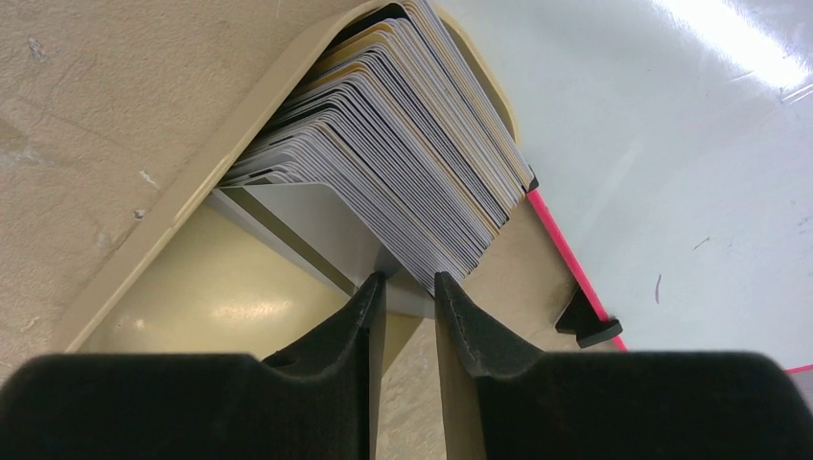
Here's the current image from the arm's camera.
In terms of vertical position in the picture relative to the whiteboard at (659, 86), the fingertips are further down.
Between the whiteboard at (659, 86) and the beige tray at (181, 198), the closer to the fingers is the beige tray.
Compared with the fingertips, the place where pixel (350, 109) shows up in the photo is higher.
